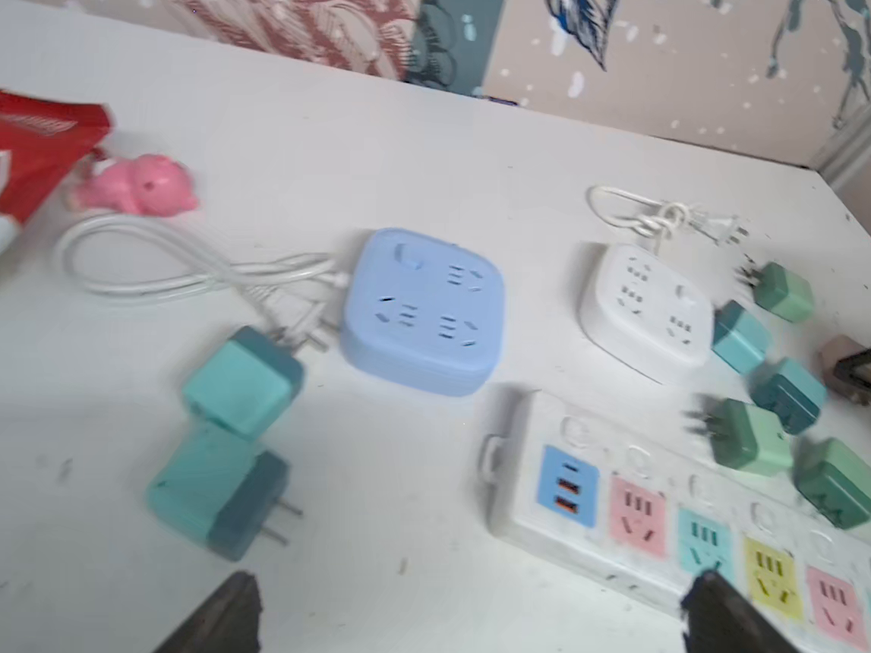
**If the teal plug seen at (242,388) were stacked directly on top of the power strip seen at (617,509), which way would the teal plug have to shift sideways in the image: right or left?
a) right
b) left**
a) right

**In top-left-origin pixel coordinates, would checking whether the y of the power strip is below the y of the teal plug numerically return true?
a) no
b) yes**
a) no

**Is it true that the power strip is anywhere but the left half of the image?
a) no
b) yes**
b) yes

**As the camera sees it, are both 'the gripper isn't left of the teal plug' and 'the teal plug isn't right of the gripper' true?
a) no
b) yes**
b) yes

